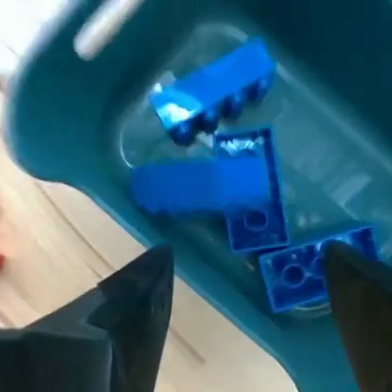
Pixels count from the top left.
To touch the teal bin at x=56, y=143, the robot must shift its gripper 0.08 m left, 0.02 m up and 0.05 m forward.
